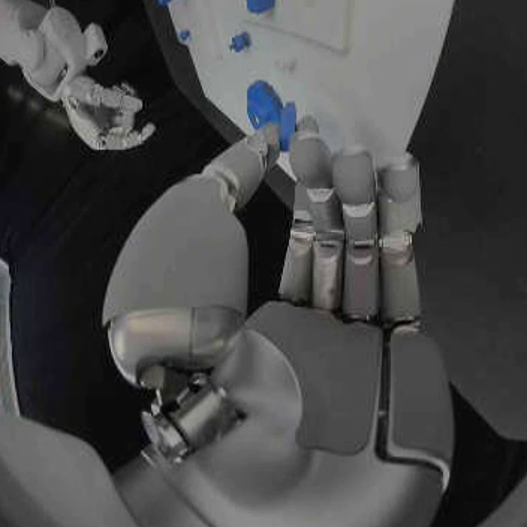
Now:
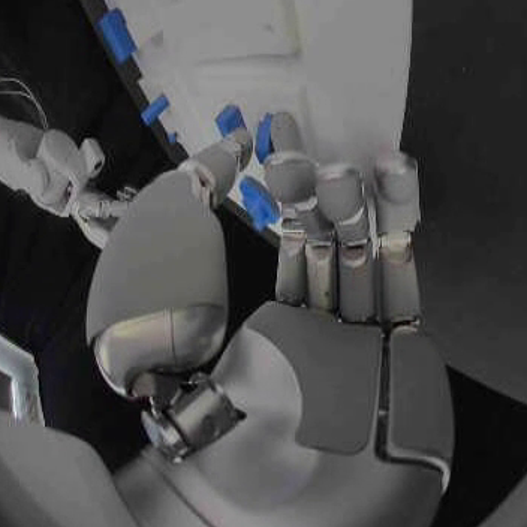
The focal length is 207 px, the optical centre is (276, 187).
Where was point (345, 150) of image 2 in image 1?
[385, 39]
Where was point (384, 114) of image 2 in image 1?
[436, 1]
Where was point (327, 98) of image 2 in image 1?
out of view
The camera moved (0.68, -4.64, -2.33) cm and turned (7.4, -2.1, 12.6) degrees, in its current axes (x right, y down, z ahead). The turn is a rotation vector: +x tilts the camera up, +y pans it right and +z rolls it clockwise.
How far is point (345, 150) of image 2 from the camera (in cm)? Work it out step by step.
In image 1: (385, 39)
Lens distortion: too large to triangulate
Depth by eye ≈ 12.3 cm
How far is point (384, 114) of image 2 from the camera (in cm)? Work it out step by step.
In image 1: (436, 1)
Lens distortion: too large to triangulate
Depth by eye ≈ 9.4 cm
